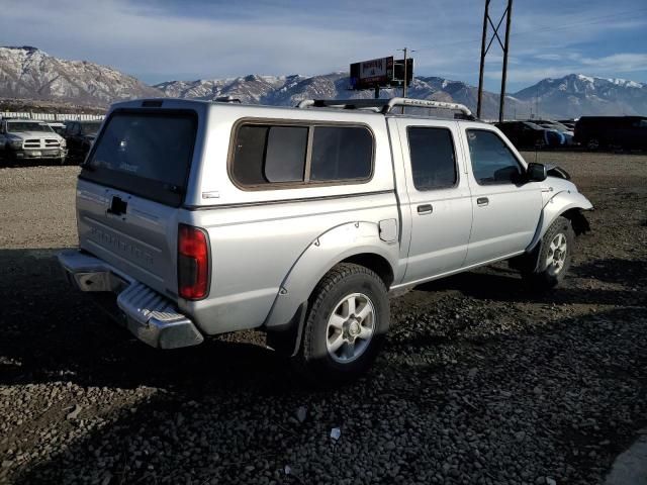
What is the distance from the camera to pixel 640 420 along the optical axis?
3314 millimetres

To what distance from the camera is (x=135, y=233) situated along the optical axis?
10.8ft

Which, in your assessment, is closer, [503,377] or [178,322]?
[178,322]

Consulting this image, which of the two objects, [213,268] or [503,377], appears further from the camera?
[503,377]

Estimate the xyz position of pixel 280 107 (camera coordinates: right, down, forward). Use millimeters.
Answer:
(-280, -880, 3410)

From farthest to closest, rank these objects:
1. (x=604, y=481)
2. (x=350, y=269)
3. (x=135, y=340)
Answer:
(x=135, y=340)
(x=350, y=269)
(x=604, y=481)

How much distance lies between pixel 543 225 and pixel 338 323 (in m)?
2.90

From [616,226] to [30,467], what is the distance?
31.0ft

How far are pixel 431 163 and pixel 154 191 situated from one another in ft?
7.30

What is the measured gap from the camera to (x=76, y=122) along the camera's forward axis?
2352 centimetres

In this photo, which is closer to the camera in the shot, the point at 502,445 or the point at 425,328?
the point at 502,445

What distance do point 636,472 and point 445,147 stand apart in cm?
269

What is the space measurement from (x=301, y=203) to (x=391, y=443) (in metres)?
1.54

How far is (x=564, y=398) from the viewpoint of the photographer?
357 cm

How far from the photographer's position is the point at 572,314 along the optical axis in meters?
5.11

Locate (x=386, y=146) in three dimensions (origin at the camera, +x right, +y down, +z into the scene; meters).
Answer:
(0.47, -0.72, 3.93)

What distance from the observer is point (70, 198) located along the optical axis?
454 inches

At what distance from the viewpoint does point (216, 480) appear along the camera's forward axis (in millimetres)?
2725

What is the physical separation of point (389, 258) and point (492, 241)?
151 cm

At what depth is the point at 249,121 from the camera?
10.3 feet

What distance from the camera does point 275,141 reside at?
3.28 meters

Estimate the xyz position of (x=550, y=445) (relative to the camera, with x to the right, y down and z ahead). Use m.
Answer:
(1.34, 1.19, 3.08)

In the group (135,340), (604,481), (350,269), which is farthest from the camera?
(135,340)
